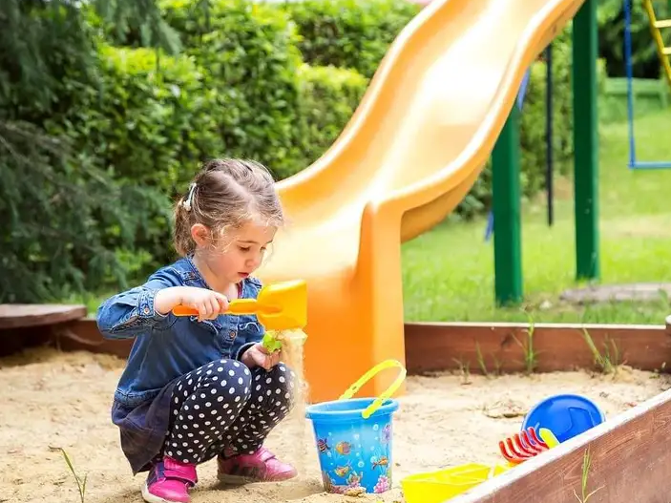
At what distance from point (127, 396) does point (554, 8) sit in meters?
3.05

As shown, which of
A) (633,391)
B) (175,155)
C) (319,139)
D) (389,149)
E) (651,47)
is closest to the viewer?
(633,391)

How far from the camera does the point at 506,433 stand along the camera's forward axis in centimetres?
302

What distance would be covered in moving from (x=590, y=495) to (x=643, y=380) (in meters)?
1.65

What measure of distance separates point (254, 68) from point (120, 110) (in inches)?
54.3

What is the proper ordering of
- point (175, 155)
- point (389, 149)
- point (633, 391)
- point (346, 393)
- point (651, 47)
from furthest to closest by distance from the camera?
point (651, 47) → point (175, 155) → point (389, 149) → point (633, 391) → point (346, 393)

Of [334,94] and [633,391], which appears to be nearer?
[633,391]

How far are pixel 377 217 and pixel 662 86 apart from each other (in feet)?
44.1

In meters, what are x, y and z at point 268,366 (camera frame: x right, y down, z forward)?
(-0.15, 0.25, 2.44)

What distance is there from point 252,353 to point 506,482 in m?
0.88

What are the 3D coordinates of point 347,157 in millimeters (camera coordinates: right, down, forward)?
(52, -392, 4651)

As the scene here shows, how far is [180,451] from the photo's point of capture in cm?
241

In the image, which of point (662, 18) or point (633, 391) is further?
point (662, 18)

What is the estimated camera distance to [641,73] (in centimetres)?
1776

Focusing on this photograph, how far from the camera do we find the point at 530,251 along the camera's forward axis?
28.1ft

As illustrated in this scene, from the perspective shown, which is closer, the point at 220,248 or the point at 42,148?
the point at 220,248

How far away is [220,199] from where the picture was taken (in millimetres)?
2452

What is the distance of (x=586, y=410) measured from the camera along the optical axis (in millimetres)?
2688

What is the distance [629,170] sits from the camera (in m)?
13.3

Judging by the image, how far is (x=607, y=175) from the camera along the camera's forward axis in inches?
517

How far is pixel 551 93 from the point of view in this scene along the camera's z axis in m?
9.03

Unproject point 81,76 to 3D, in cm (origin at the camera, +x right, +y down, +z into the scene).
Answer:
(-147, -101, 643)

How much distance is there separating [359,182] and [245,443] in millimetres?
2102
